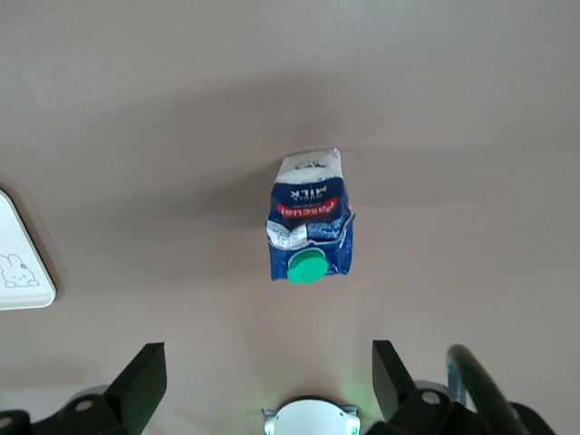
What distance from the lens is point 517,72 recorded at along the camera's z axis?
15.60 inches

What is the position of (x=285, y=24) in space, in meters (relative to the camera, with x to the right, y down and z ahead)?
(-0.008, -0.217, 0.389)

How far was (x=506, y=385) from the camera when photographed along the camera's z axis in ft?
2.054

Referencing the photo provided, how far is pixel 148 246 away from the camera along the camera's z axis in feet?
1.747

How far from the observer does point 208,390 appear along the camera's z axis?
2.215ft

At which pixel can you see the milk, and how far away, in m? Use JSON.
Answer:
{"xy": [310, 227], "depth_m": 0.278}

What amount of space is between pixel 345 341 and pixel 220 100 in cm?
43.1

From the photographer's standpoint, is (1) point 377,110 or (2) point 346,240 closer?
(2) point 346,240

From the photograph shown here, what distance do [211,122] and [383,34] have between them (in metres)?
0.227

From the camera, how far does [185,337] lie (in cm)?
61.5

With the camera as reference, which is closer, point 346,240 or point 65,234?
point 346,240

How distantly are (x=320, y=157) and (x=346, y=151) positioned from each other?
5.2cm

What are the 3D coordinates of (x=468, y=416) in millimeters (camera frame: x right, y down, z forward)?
(52, 58, 101)

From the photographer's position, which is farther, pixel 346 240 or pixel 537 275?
pixel 537 275

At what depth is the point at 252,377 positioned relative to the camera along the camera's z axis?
2.139 feet

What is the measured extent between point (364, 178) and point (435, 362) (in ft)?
1.212

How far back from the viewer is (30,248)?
0.535 meters

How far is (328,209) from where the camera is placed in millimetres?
297
